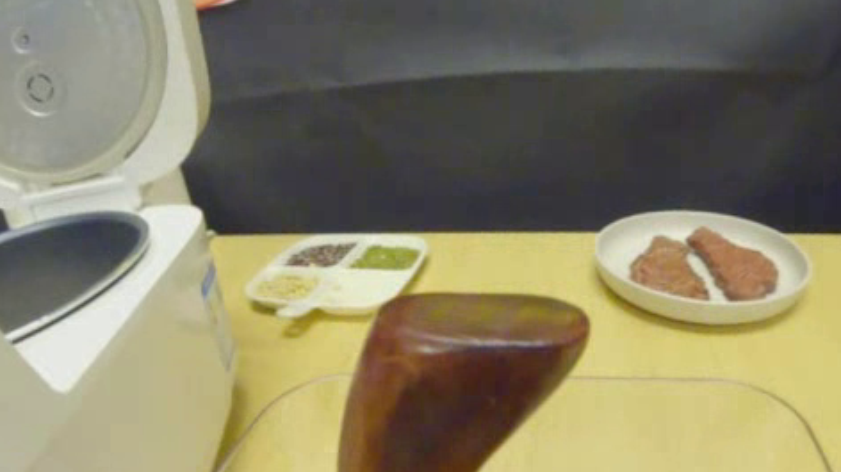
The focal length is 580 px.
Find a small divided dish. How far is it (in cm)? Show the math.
Location: (339, 271)
Opposite edges: (245, 287), (422, 265)
Size in the image = sqrt((422 - 245)^2 + (287 - 265)^2) = 178 px
Actual size ≈ 17.0 cm
Depth = focal length * actual size / size in the image = 580 * 17.0 / 178 = 55.4 cm
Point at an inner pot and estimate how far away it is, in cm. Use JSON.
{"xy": [13, 271], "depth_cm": 31.1}
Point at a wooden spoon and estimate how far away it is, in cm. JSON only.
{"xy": [440, 410], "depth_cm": 7.9}
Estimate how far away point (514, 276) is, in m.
0.530
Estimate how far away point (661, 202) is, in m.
0.668
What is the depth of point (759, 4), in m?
0.514
